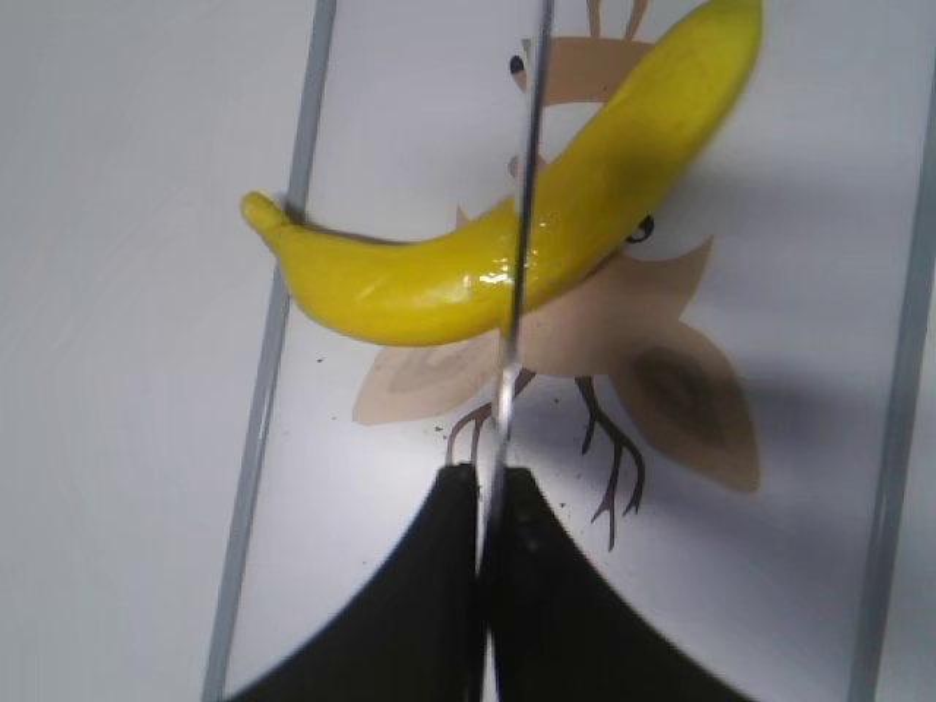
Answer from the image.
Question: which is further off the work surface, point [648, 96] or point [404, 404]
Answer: point [648, 96]

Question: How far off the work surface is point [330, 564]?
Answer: approximately 0.0 inches

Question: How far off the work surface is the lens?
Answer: approximately 10.0 inches

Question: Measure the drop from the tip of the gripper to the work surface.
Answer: approximately 5.2 inches

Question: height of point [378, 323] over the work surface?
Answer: approximately 1.3 inches

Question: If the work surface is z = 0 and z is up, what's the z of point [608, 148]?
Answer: approximately 1.4 inches

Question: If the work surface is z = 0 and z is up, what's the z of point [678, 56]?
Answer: approximately 1.2 inches

